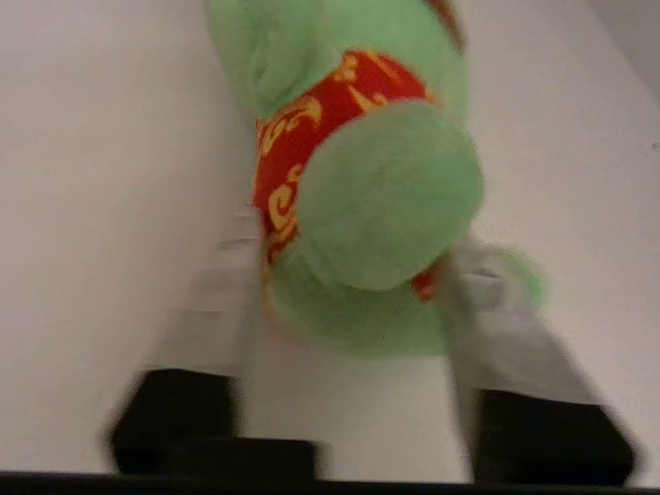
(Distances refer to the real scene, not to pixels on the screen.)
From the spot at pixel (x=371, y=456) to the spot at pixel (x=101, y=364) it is ten centimetres.
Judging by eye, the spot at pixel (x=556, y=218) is twenty-four centimetres from the camera.
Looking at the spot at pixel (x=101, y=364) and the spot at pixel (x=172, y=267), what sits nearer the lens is the spot at pixel (x=101, y=364).
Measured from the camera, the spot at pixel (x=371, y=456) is fifteen centimetres away.
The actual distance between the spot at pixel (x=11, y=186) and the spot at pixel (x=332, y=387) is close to fifteen centimetres.
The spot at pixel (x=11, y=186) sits seventeen centimetres from the camera.
